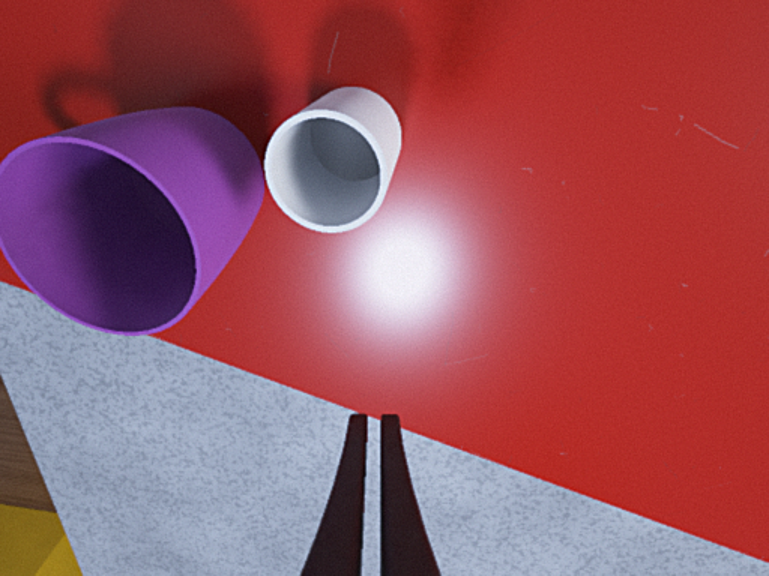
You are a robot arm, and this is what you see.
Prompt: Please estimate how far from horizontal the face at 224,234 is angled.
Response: 89°

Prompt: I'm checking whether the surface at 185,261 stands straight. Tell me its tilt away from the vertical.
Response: 5°

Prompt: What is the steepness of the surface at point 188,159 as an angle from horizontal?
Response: 88°

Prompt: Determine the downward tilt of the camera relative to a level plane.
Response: 60°

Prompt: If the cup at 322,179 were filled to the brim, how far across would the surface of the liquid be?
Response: 1.6 in

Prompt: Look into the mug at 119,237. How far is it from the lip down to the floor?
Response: 3.1 in

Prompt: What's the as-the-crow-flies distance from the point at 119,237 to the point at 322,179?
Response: 3.9 in

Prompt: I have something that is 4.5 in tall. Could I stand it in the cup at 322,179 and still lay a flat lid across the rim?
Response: no

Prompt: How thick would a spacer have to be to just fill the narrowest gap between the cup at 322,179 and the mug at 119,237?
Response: 0.8 in

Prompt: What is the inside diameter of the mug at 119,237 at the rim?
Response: 2.9 in

